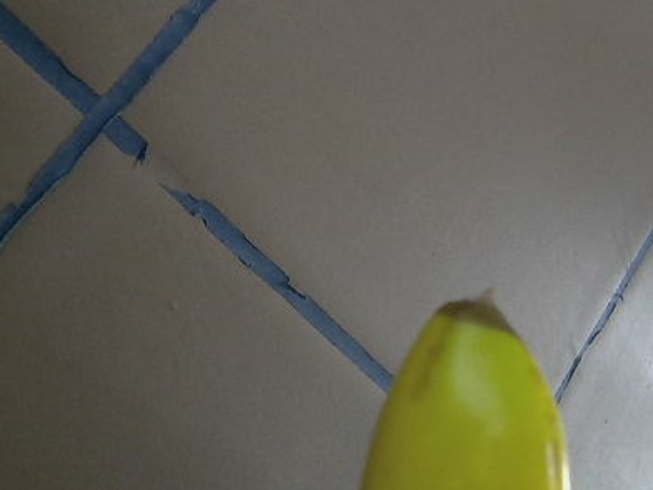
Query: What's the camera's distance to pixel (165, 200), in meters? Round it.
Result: 0.34m
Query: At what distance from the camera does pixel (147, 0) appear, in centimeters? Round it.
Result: 32cm
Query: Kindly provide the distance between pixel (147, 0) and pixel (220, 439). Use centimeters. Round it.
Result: 21cm
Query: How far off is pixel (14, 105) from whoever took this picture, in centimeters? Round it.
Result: 29cm
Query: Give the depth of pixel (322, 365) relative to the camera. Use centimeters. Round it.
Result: 42cm
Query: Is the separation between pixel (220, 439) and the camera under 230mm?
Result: nope
